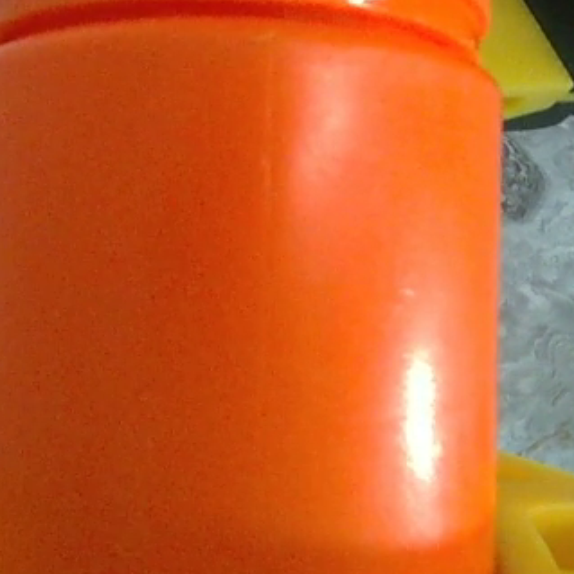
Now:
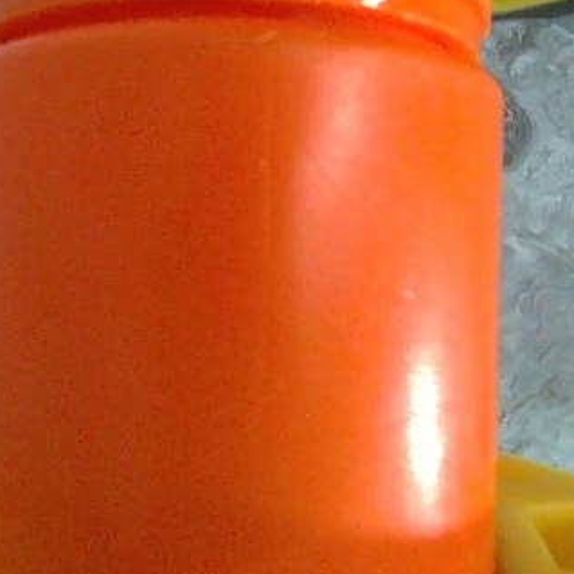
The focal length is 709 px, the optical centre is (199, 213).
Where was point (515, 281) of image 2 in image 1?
[529, 327]
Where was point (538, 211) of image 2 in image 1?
[552, 261]
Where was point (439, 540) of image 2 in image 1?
moved
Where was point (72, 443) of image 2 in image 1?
moved
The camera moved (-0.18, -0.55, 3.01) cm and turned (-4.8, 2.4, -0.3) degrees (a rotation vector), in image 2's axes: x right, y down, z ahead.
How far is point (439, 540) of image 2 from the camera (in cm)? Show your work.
Match in image 1: it moved, so can't triangulate
Depth ≈ 5.7 cm
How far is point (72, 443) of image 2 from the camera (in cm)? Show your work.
Match in image 1: it moved, so can't triangulate
Depth ≈ 5.4 cm
